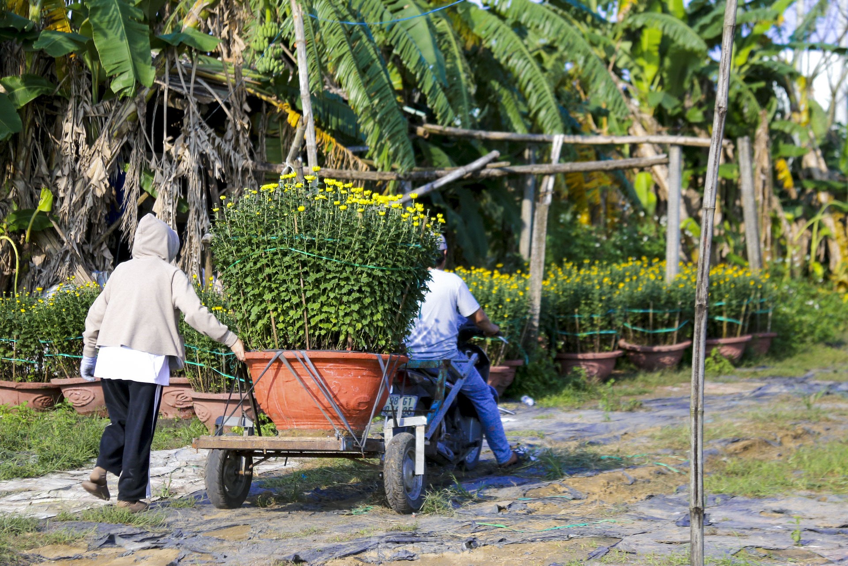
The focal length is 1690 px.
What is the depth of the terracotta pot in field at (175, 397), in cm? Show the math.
Opposite edges: (177, 377), (177, 417)
Actual size ≈ 34.9 cm
Size in pixels = 417 - 377 = 40 px
Depth = focal length · actual size / size in pixels = 1690 · 34.9 / 40 = 1474.5 cm
